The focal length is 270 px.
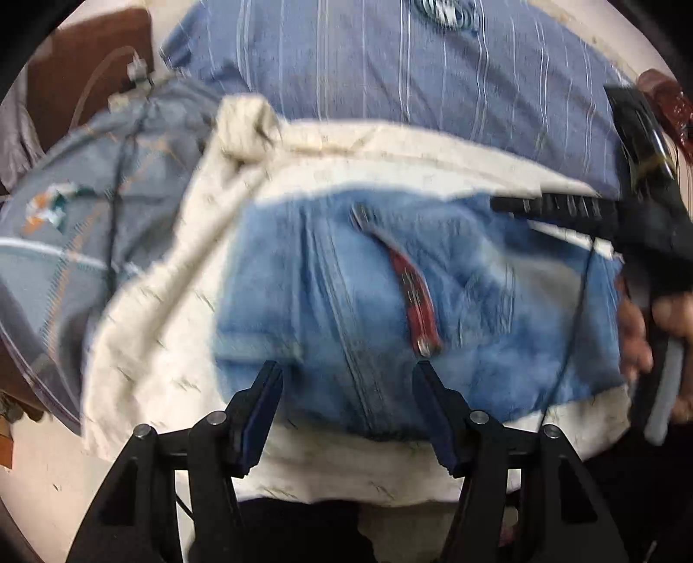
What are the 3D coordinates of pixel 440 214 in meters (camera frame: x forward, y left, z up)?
(0.207, -0.081, 0.070)

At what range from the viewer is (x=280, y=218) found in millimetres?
181

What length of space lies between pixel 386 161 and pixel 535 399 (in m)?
0.343

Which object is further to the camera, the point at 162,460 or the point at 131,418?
the point at 131,418

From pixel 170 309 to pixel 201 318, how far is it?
0.034 metres

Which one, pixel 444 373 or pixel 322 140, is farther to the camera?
pixel 322 140

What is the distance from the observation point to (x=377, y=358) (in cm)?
14.1

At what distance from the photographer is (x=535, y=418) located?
0.142 meters

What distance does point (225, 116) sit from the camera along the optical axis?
275 millimetres

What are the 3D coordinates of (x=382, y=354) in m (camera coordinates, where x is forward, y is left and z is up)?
(0.142, -0.020, -0.031)

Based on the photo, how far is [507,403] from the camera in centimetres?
13.2

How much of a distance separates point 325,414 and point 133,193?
29.5 cm

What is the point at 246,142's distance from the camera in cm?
29.0

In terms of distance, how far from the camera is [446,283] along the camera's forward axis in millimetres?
171

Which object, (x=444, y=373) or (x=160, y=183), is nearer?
(x=444, y=373)

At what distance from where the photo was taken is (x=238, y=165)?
0.304 meters

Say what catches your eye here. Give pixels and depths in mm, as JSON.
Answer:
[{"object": "cream patterned sheet", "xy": [165, 329], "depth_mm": 186}, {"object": "red strip", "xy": [414, 295], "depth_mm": 158}, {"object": "blue striped bedcover", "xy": [390, 78], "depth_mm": 347}]

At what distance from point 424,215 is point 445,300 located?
0.079m
